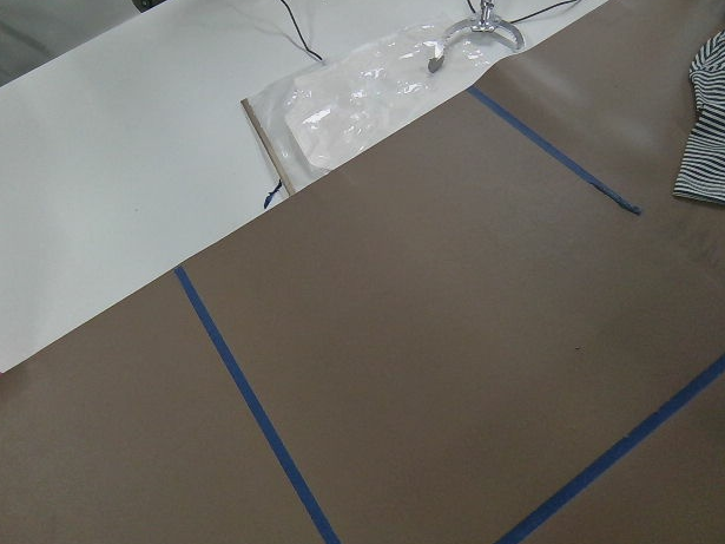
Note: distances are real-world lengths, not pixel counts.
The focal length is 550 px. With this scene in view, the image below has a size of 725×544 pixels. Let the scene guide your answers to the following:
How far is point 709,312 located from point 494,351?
18.9cm

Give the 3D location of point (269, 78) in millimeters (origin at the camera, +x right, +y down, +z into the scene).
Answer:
(-152, -316, 898)

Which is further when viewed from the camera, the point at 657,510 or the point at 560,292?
the point at 560,292

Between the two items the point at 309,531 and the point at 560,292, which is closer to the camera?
the point at 309,531

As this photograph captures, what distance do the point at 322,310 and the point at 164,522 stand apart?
0.226m

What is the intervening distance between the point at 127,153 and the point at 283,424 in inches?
22.46

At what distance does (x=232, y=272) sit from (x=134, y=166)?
0.368 meters

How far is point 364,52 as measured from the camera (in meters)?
0.887

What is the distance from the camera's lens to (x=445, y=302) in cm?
52.1

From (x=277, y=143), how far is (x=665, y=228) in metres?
0.525

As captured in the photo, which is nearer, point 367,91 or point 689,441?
point 689,441

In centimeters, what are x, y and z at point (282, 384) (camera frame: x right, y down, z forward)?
(-7.4, 10.3, 50.5)

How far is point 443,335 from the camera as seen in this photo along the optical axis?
1.653 ft

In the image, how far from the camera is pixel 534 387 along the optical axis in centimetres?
46.5

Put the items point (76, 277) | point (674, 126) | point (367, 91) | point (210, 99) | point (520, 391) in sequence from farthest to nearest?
1. point (210, 99)
2. point (367, 91)
3. point (76, 277)
4. point (674, 126)
5. point (520, 391)

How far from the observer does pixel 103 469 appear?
49.0cm

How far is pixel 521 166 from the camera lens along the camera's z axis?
589mm

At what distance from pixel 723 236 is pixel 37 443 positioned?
0.670 m

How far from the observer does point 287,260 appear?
1.889ft

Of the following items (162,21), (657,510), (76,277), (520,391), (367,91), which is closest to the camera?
(657,510)

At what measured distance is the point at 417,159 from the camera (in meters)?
0.619

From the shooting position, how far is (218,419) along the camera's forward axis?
49.7cm

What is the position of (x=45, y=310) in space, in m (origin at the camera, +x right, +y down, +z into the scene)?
(-0.416, 0.051, 0.723)
